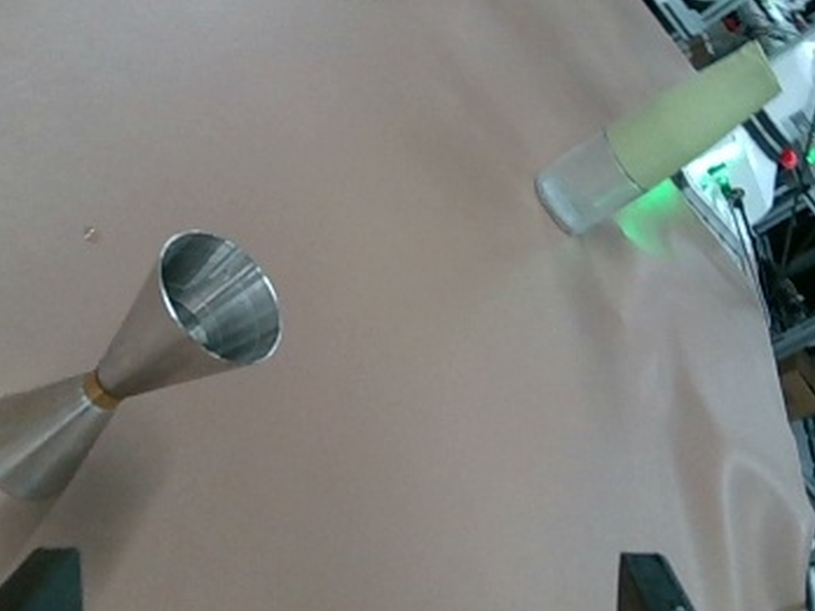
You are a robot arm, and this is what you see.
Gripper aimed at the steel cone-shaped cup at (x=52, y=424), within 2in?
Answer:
no
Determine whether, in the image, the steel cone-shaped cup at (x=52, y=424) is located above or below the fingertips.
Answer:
above
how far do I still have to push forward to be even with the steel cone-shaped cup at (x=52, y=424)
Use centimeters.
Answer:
15.1
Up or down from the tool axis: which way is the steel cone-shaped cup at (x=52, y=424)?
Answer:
down
